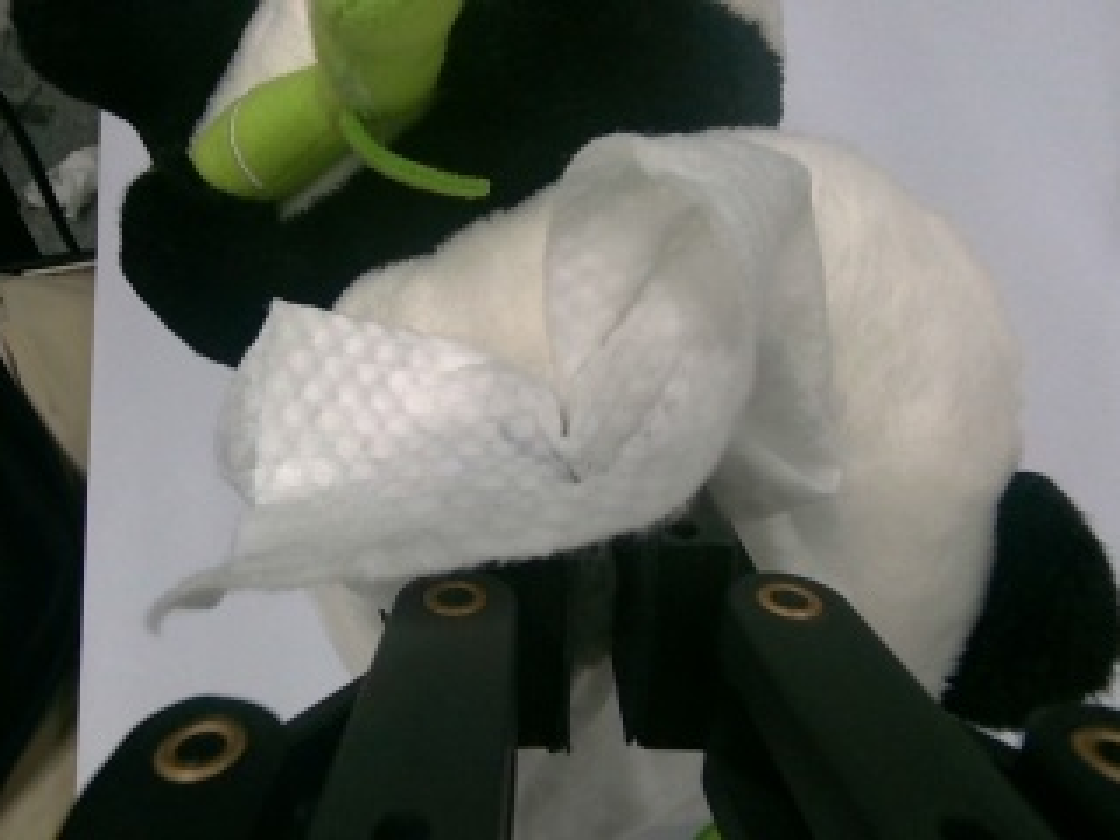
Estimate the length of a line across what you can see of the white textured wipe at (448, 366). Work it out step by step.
Real size ~ 7.0 cm
Opposite edges: (230, 400), (822, 309)
Size in pixels = sqrt((822 - 230)**2 + (400 - 309)**2) = 599 px
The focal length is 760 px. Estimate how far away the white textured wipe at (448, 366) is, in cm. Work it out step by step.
Depth = focal length * real size / size in pixels = 760 * 7.0 / 599 = 8.9 cm
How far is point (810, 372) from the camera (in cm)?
8.6
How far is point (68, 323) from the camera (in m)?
0.355
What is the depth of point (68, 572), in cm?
31.4
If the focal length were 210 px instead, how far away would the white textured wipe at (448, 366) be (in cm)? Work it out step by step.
Depth = focal length * real size / size in pixels = 210 * 7.0 / 599 = 2.5 cm
